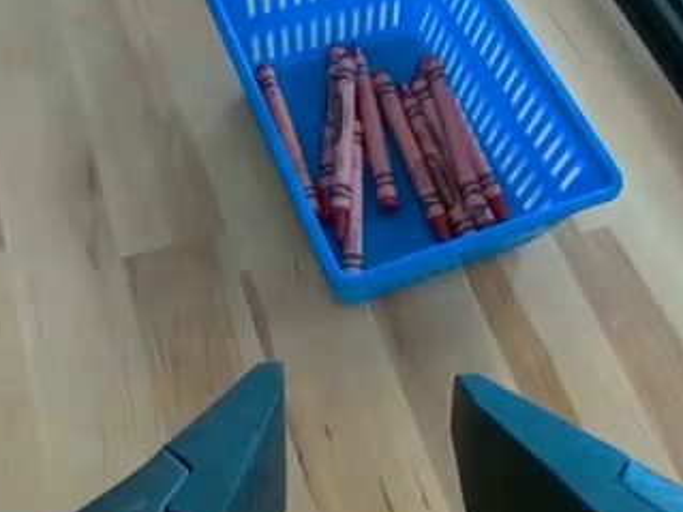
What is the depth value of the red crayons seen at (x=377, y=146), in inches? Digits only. 12
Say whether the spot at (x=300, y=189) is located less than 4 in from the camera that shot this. no
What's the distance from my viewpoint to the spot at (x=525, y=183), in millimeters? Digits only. 296
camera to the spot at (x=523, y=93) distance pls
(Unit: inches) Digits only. 11
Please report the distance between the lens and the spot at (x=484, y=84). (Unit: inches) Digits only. 12
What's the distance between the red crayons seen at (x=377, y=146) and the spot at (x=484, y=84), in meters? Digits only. 0.05
